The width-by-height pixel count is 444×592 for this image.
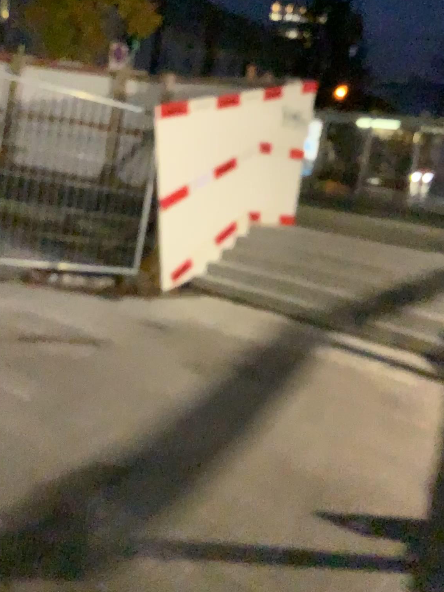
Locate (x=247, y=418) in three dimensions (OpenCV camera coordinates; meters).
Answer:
(0.15, 0.73, 3.79)

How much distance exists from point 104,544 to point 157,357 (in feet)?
7.64

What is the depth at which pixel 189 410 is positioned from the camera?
372 centimetres

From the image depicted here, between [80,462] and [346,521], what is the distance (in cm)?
122

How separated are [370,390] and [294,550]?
2454mm

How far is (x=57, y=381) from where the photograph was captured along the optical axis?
3882 mm

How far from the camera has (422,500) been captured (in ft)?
10.3

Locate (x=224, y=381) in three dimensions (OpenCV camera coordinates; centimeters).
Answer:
(1, 59, 442)

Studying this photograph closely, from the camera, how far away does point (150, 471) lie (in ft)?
9.74

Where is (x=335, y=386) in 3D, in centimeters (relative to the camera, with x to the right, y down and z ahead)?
(85, 68, 479)

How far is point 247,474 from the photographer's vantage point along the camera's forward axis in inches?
122

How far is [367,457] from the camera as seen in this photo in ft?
11.7

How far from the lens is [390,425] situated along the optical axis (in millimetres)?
4115

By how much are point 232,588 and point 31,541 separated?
2.48 ft

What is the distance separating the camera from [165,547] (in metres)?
2.42

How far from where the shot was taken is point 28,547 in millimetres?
2311
